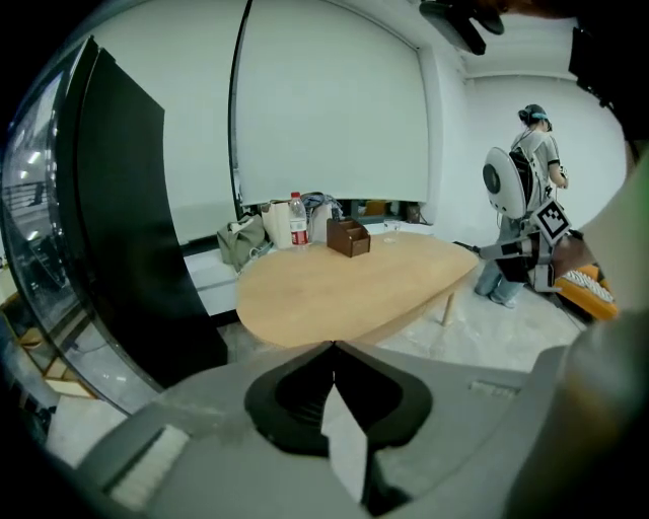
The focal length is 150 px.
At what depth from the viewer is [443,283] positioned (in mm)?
373

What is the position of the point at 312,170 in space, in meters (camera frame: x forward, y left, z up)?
(0.928, 0.104, 0.616)

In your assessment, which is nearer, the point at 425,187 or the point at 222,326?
the point at 222,326

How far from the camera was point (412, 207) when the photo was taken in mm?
1456

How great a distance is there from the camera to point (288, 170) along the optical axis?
0.87 m

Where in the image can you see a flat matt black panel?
(132,265)

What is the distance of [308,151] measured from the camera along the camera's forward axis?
86.0 cm

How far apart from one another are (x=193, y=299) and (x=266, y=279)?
337 mm

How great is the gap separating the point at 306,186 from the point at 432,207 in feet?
4.39

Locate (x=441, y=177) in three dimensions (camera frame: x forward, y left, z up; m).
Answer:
(1.224, -1.139, 0.861)

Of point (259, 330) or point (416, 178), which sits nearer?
point (259, 330)

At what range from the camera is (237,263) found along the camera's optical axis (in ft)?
2.15

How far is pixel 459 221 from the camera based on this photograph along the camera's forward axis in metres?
1.36

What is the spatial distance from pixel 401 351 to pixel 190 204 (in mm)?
1322

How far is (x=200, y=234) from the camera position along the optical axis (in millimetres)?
724

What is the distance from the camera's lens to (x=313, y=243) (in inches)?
26.58

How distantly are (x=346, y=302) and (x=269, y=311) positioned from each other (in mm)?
163

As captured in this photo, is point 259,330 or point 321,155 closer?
point 259,330

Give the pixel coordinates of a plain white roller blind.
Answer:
(326, 102)
